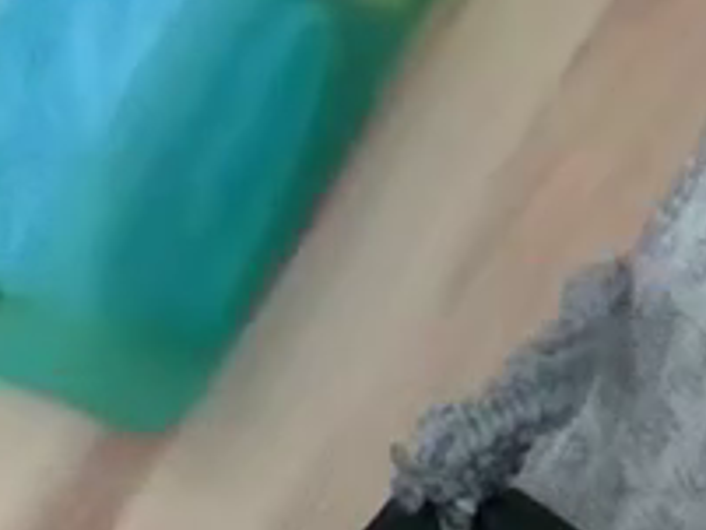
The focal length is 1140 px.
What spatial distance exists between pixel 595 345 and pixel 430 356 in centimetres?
14.4

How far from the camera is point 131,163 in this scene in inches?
10.63

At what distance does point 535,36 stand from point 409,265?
0.066 metres

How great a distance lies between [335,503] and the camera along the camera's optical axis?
0.806 feet

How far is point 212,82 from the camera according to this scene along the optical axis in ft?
0.912

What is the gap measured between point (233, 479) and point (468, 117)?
4.14 inches

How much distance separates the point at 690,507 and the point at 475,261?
152 mm

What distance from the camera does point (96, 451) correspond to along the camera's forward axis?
0.983 ft

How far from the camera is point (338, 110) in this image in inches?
11.85

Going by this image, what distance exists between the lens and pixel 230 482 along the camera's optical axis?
10.49 inches

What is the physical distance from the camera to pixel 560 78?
0.272 meters

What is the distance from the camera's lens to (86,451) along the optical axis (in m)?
0.303

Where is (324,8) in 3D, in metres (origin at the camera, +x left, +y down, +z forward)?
(0.007, -0.065, 0.295)

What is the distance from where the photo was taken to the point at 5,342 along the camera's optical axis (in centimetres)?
25.9

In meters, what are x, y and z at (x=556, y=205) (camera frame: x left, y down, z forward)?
(-0.045, -0.013, 0.253)

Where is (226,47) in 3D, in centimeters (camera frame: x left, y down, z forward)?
(3.1, -5.2, 28.0)
